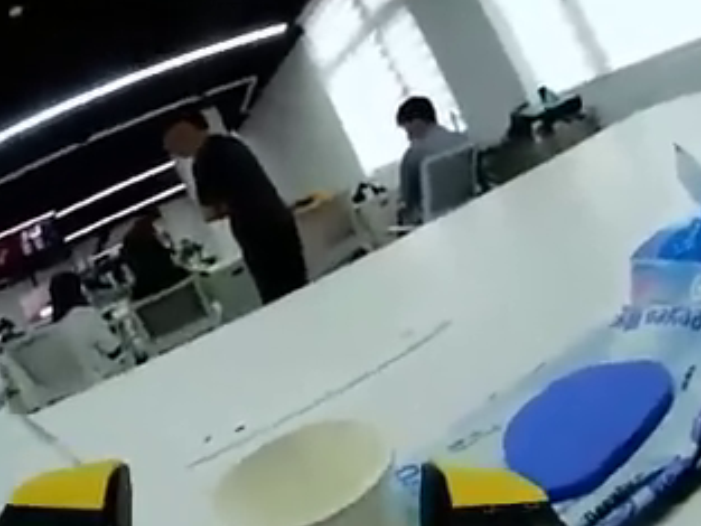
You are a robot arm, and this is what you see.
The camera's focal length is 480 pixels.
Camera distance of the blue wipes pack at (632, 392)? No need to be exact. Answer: 0.22 m.
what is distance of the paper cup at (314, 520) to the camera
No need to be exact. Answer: Somewhere near 0.13 m.
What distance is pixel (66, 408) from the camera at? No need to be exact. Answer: The depth is 0.76 m.
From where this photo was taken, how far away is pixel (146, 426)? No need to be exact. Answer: About 0.52 m.
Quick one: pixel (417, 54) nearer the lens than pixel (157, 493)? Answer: No.
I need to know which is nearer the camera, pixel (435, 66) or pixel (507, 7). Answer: Pixel (507, 7) is in front.
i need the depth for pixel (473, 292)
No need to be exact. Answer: Approximately 0.54 m.
